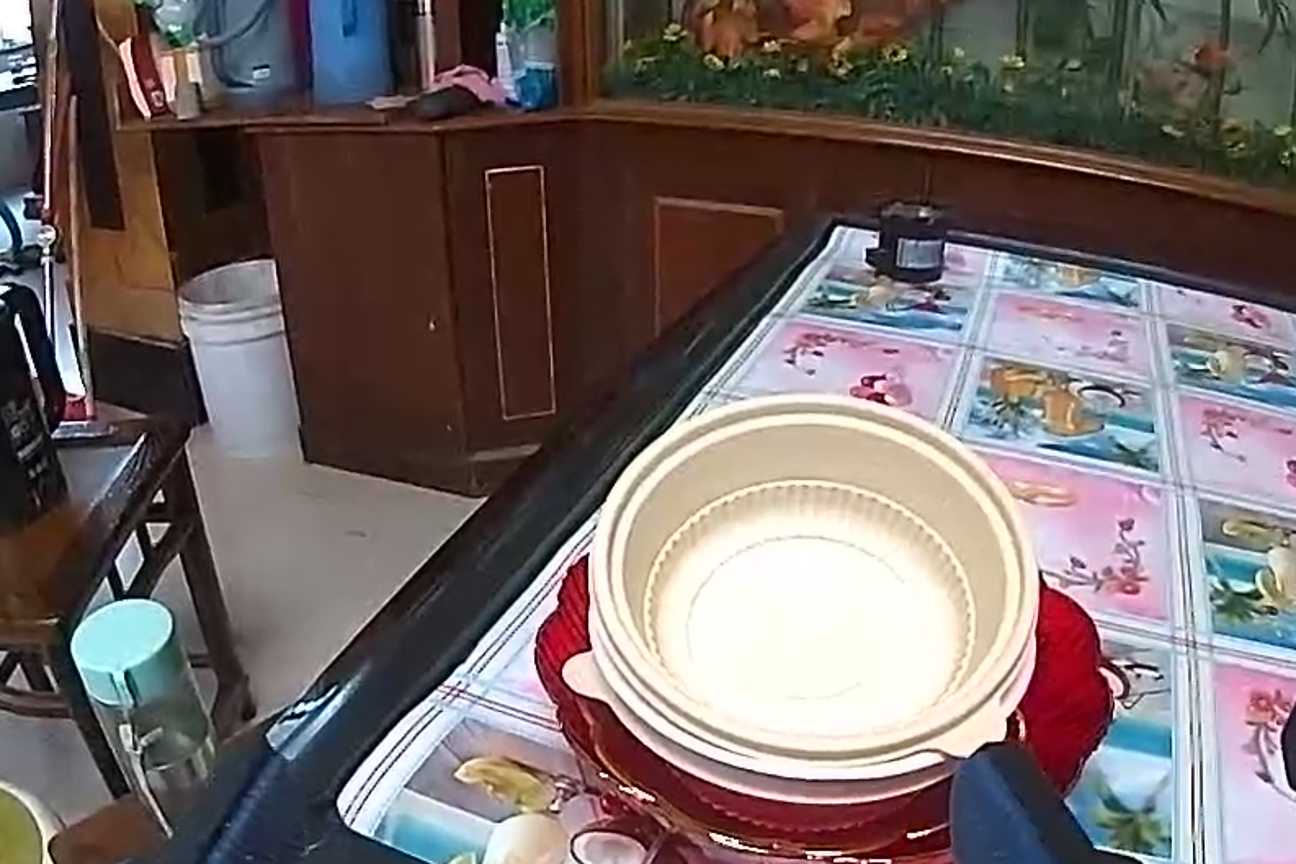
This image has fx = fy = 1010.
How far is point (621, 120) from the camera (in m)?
1.591
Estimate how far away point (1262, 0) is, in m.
1.193
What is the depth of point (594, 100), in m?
1.632
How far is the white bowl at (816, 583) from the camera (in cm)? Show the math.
Physical span ≈ 14.2 cm
Edge pixels: (592, 588), (1038, 588)
Apparent span = 1038 − 592 = 446 px
Distance = focal length × physical span / apparent span = 1010 × 14.2 / 446 = 32.2 cm
